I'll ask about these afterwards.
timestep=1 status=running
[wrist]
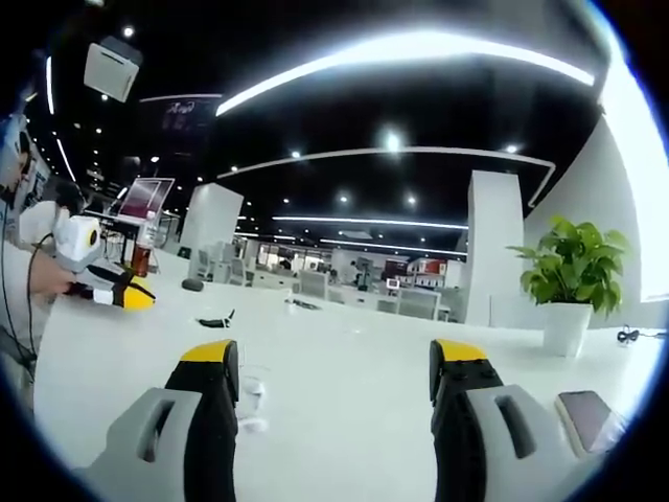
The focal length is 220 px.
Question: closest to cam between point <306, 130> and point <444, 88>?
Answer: point <444, 88>

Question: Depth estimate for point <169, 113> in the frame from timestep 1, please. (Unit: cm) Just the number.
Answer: 73

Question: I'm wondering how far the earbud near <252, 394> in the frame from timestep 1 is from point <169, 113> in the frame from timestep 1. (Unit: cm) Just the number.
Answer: 126

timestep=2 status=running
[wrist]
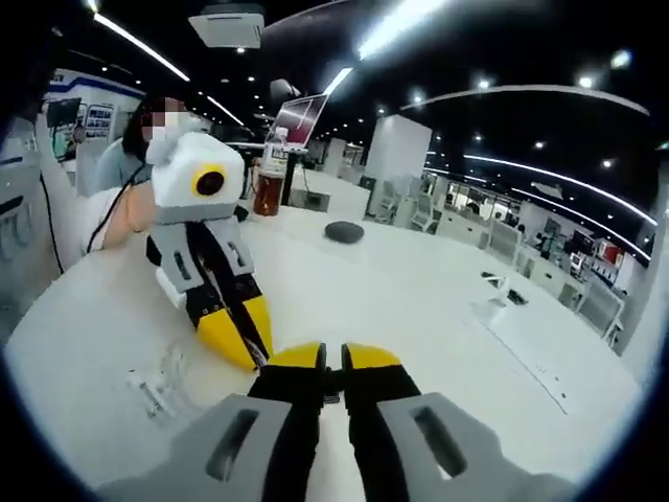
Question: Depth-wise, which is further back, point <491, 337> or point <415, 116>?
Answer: point <415, 116>

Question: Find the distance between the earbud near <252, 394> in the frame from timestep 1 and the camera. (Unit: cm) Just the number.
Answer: 18

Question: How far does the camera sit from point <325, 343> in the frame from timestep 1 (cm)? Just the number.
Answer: 43

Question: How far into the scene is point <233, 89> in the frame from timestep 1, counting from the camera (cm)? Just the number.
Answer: 199

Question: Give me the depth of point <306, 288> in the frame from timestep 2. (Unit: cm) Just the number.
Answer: 26

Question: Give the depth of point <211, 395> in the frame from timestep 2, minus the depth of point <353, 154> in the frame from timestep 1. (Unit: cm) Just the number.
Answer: -301

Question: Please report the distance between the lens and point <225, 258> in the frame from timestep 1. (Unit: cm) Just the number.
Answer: 391

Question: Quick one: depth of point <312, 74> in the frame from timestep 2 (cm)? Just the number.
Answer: 318

